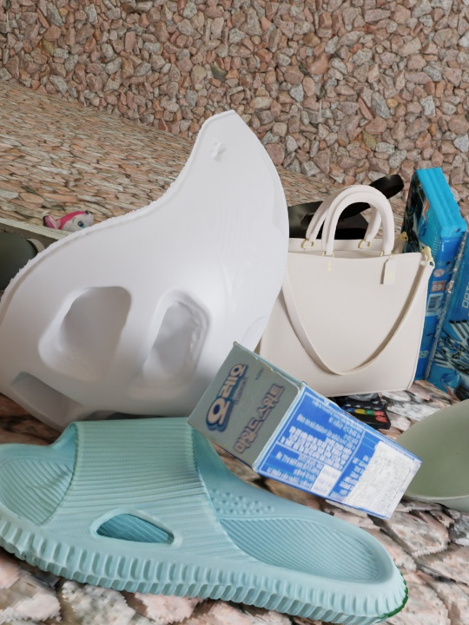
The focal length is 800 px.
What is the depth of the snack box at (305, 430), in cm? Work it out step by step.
Edges: (209, 384), (399, 501)
True size: about 14.4 cm
Size in pixels = sqrt((399 - 209)^2 + (501 - 384)^2) = 223 px
Depth = focal length * true size / size in pixels = 800 * 14.4 / 223 = 51.7 cm
